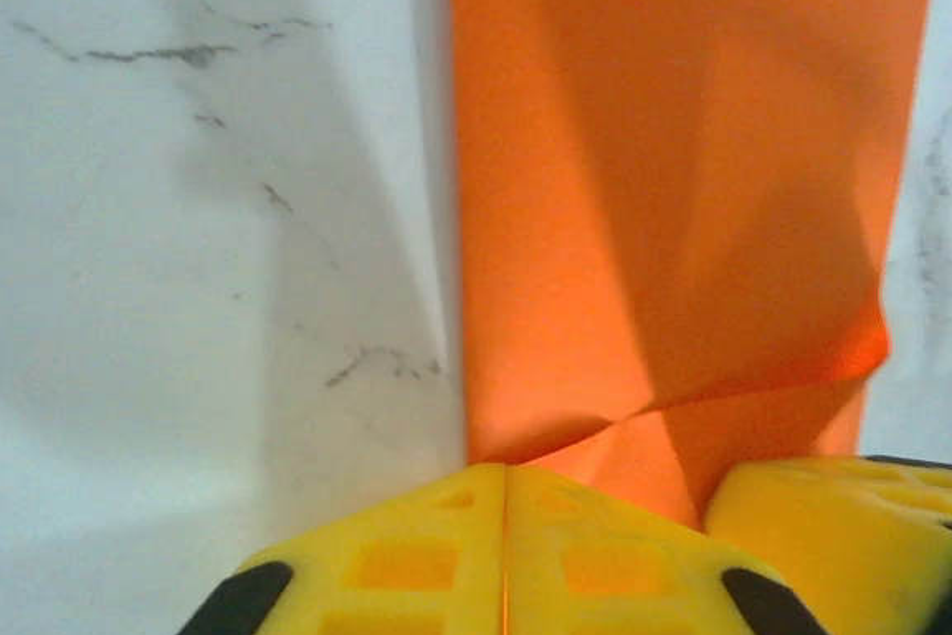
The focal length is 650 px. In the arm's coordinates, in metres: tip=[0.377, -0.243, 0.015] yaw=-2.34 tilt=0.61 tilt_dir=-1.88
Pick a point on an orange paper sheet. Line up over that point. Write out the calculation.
Orange paper sheet: pixel (685, 76)
Going straight down, the gripper lands at: (499, 493)
Offset right in the picture: about 0.031 m
Offset up in the picture: about 0.060 m
Picture right, in the arm's axes = (cos(yaw), sin(yaw)) = (cos(-2.34), sin(-2.34)) = (-0.696, -0.718)
Picture up, in the arm's axes = (-sin(yaw), cos(yaw)) = (0.718, -0.696)
Move = offset right * picture right + offset up * picture up = 0.031 * (-0.696, -0.718) + 0.060 * (0.718, -0.696) = (0.022, -0.064) m
New position = tip + move = (0.377, -0.243) + (0.022, -0.064) = (0.399, -0.307) m
Length of the move = sqrt(0.022^2 + (-0.064)^2) = 0.068 m
Lined up before moving (within 0.02 m)? 0.068 >= 0.02, so no
